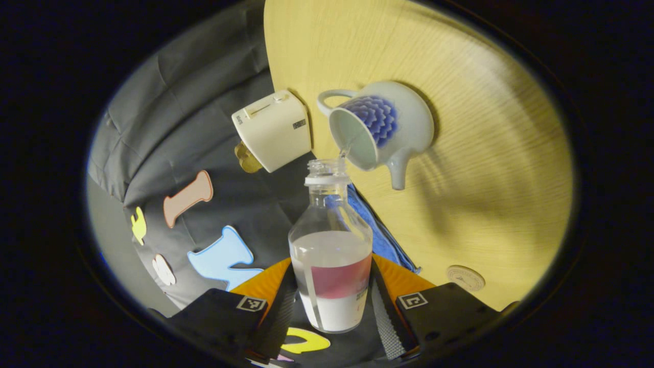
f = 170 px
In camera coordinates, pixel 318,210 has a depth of 4.2 inches.
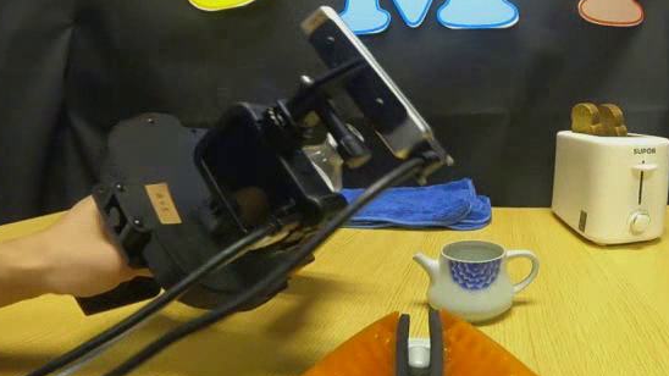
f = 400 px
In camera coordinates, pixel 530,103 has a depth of 24.5 inches.
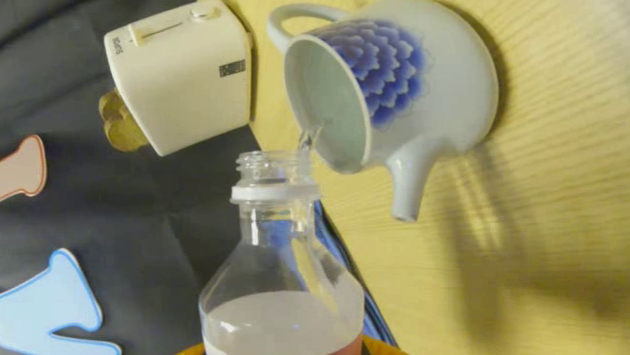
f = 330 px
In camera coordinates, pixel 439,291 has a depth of 10.1 inches.
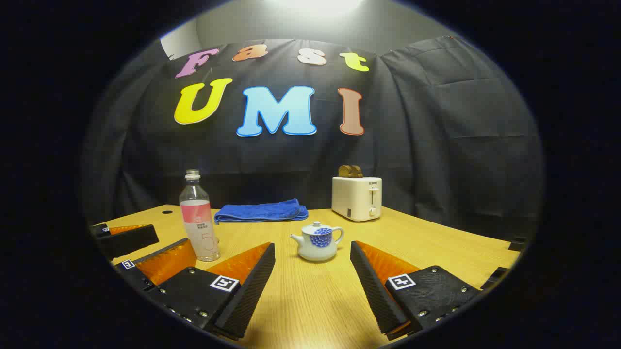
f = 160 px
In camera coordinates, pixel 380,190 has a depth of 19.3 inches.
